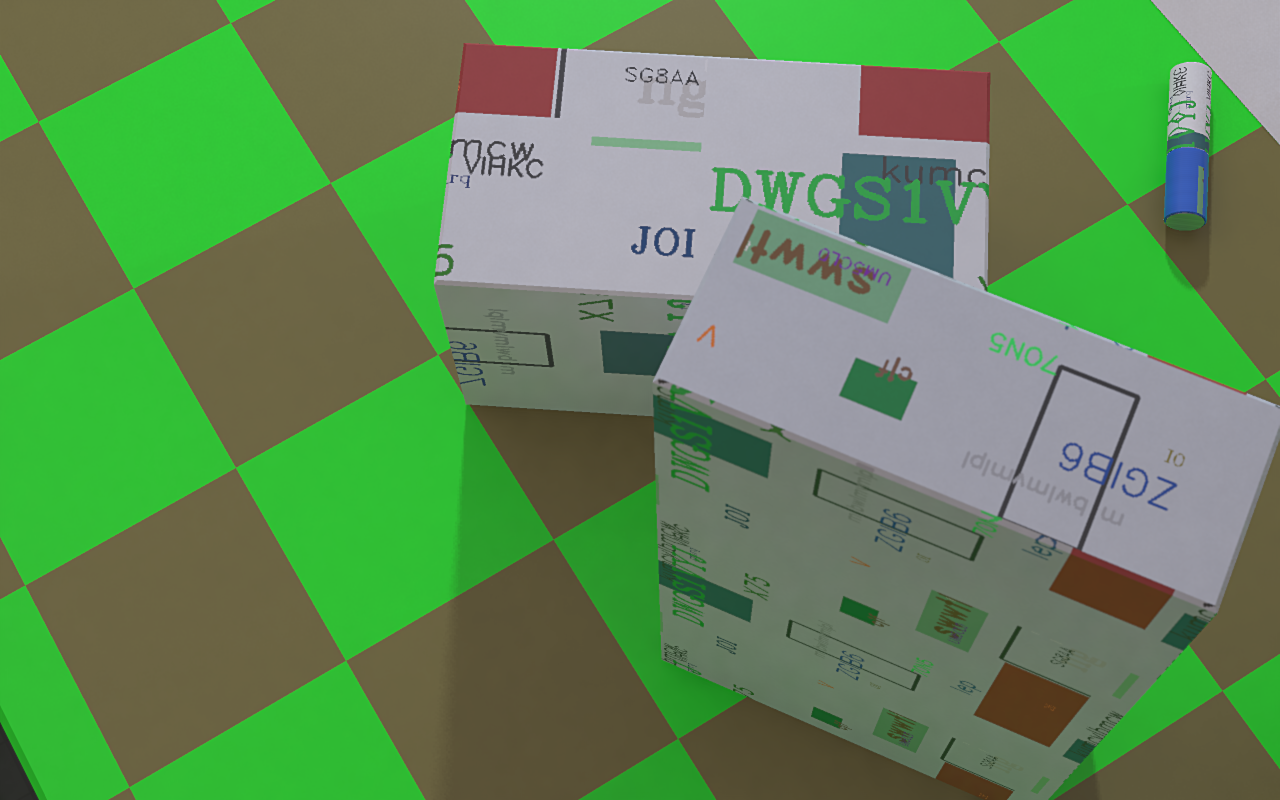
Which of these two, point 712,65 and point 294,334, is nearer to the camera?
point 712,65

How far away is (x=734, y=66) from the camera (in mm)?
453

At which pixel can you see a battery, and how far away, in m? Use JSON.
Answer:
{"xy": [1188, 146], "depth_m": 0.513}

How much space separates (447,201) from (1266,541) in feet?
0.694

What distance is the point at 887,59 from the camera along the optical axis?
53.6cm

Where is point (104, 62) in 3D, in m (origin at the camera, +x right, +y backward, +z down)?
(-0.143, -0.540, -0.090)

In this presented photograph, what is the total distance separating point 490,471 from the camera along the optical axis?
1.624ft

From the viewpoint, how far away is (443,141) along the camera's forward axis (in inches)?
20.83

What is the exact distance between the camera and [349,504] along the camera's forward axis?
0.492m

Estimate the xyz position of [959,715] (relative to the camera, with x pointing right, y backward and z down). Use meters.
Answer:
(0.065, -0.409, 0.064)

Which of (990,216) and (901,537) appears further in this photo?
(990,216)

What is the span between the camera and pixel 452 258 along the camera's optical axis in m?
0.437

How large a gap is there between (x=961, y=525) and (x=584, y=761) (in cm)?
17.9

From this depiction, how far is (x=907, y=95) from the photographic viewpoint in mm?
450

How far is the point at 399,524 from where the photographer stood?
19.30 inches

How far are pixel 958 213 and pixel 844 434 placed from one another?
0.462 feet

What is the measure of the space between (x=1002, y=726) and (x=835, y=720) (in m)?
0.061
